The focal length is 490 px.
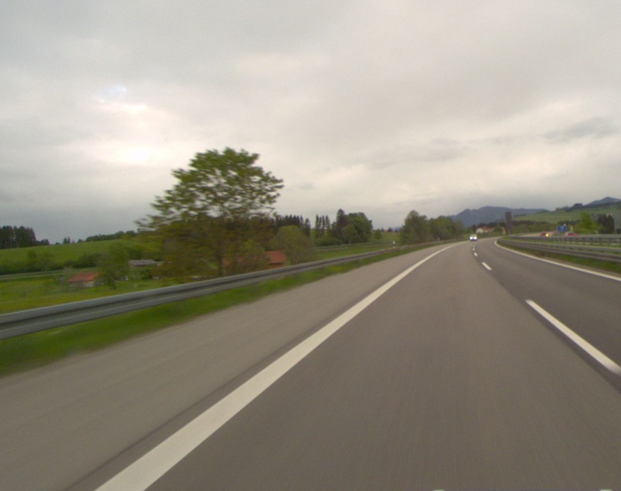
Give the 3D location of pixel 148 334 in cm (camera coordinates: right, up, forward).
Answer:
(-277, -161, 1005)

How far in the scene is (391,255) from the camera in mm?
40669

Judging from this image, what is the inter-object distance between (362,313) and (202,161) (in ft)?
63.0

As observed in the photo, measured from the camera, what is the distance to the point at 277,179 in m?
31.1

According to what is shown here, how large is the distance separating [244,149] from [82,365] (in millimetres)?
22716

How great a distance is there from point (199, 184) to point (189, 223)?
4164 mm

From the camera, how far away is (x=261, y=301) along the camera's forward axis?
48.6 ft

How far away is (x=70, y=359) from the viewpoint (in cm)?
836

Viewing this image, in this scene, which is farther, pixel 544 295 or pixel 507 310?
pixel 544 295

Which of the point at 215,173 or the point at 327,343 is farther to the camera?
the point at 215,173

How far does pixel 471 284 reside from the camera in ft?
51.2

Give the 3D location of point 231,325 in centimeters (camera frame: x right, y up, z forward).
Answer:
(-147, -163, 1084)

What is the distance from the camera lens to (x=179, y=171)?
3023cm

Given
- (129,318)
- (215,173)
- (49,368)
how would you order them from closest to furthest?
(49,368)
(129,318)
(215,173)

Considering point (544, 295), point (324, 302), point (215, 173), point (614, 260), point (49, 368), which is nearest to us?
point (49, 368)

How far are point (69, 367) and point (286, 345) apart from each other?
2.94 m

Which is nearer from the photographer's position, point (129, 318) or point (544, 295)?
point (129, 318)

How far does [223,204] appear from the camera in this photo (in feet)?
98.7

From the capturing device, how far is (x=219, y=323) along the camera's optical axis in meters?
11.5

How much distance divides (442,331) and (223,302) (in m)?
6.68

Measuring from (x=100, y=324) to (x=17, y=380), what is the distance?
1653mm

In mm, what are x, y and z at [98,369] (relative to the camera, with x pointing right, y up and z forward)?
(-2763, -1710, 7823)

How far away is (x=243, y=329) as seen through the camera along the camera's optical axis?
33.9 ft
